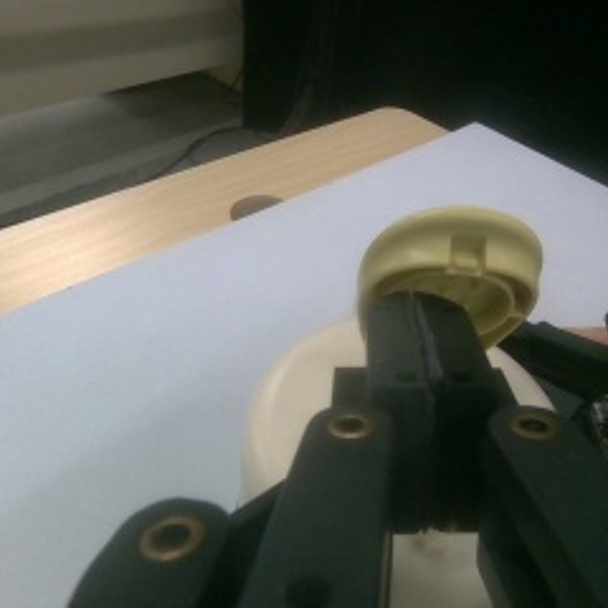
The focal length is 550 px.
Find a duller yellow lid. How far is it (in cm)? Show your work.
Pixel: (449, 269)
Edges: (359, 264), (538, 283)
Size in pixels = sqrt((538 - 359)^2 + (283 - 264)^2) = 180 px
Real size ≈ 3.4 cm
Distance from the camera = focal length * real size / size in pixels = 550 * 3.4 / 180 = 10.4 cm
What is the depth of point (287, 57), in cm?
133.4
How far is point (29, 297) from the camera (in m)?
0.32
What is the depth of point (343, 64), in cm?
111.8
